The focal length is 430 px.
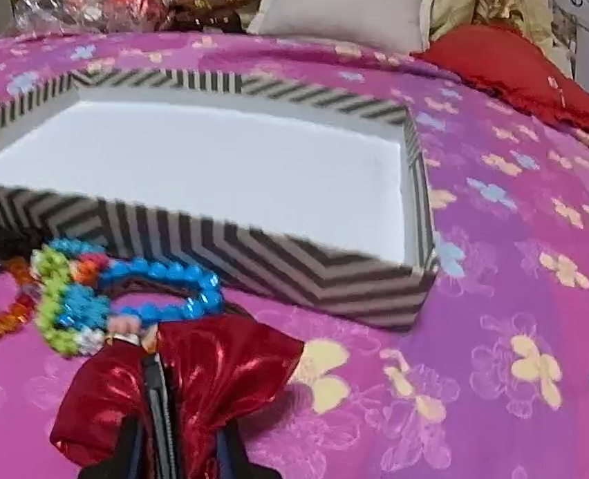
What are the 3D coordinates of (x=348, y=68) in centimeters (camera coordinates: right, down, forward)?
(9.0, -24.6, 57.9)

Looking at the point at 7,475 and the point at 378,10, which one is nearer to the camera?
the point at 7,475

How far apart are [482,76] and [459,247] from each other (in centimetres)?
56.0

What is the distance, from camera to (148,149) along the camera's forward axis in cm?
29.8

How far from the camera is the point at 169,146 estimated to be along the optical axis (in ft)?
0.997

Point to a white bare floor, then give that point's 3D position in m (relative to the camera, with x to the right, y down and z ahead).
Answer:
(192,173), at (-0.065, -0.044, 0.273)

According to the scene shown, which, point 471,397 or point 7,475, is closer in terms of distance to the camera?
point 7,475

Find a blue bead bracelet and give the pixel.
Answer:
[171,278]

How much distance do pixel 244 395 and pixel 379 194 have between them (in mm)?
196

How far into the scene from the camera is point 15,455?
109 millimetres

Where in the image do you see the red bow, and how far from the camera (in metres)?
(192, 368), 0.114 metres

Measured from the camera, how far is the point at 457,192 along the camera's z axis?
30.8 cm

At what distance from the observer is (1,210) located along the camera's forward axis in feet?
0.622

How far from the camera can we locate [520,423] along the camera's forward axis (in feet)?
0.502

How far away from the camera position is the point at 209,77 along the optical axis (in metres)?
0.358

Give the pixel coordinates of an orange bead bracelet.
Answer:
[2,320]

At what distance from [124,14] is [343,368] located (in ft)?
3.349

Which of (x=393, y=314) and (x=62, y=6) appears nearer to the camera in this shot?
(x=393, y=314)

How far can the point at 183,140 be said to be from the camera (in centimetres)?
31.4

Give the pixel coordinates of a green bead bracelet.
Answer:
(53, 305)

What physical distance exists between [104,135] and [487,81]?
0.625 m

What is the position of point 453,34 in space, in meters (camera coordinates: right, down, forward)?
(0.364, -0.442, 0.790)
